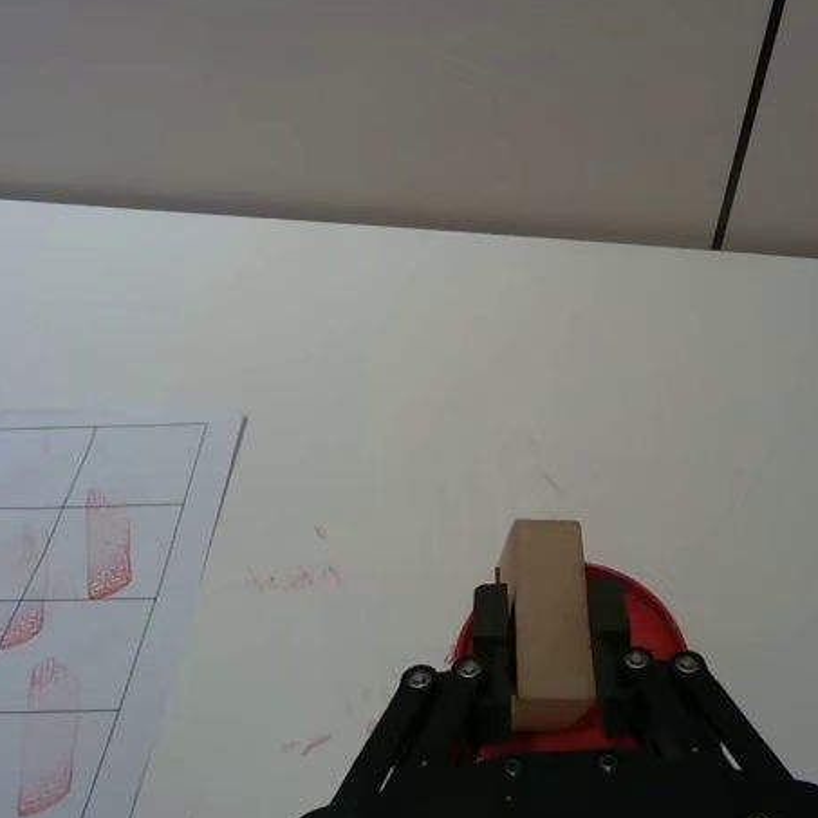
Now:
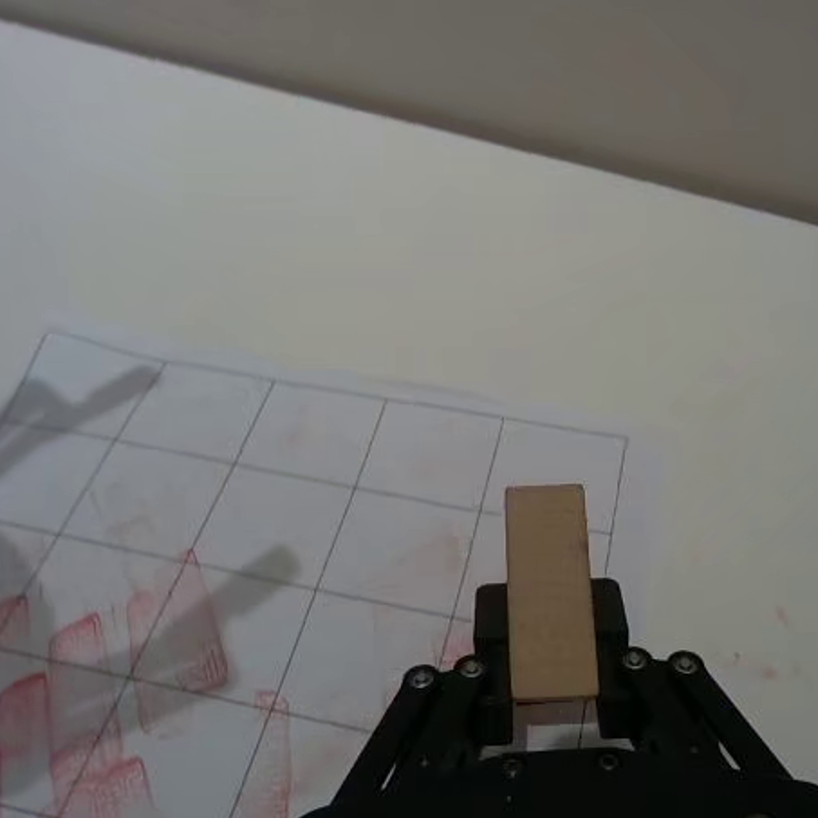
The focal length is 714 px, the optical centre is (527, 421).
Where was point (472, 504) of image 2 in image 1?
[55, 503]
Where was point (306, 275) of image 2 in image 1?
out of view
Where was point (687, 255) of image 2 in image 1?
[279, 272]
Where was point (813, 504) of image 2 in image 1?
[367, 446]
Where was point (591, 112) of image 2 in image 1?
[189, 169]
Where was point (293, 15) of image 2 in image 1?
out of view
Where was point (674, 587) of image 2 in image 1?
[238, 534]
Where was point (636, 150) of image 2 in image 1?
[239, 196]
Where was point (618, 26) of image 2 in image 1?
[177, 93]
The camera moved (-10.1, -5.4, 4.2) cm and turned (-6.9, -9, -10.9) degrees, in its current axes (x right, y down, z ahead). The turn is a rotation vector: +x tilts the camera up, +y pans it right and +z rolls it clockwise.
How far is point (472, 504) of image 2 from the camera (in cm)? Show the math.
In image 1: (55, 503)
Lens distortion: small
Without the rotation = (55, 503) rotated by (6.9, 9, 10.9) degrees = (203, 341)
Shift in x = 203 - 472 = -269 px
Pixels from centre = 203 - 527 = -324 px
Depth = (focal length * move right - pixels from centre * move ahead) / shift = (714 * (-10.1) - (-324) * 4.2) / (-269) = (-7211.4 - (-1360.8)) / (-269) = -5850.6 / (-269) = 21.7 cm
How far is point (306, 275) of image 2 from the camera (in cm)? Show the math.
In image 1: out of view, so can't triangulate
Estimated depth ≈ 25.6 cm
